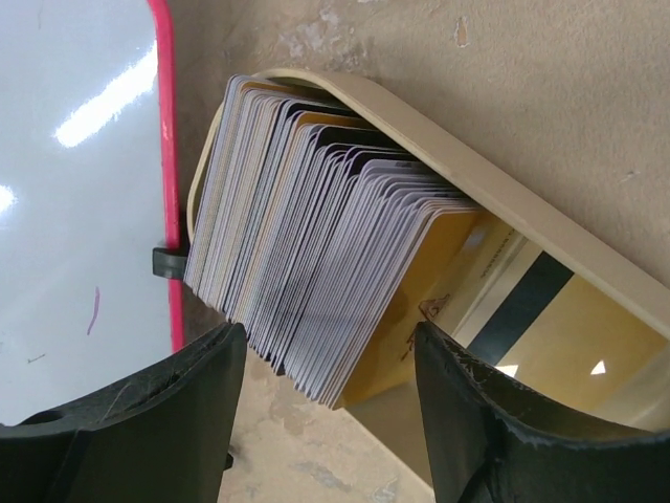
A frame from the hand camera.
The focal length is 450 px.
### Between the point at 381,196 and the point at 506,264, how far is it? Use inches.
2.6 in

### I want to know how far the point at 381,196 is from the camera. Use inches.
4.7 in

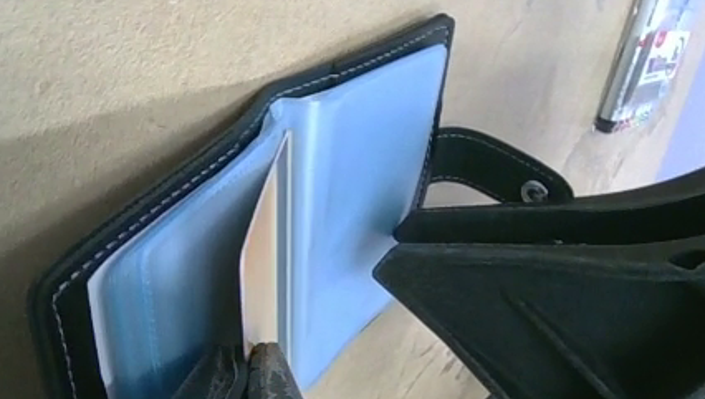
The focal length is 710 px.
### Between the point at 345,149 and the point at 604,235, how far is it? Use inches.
3.3 in

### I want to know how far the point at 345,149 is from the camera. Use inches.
7.3 in

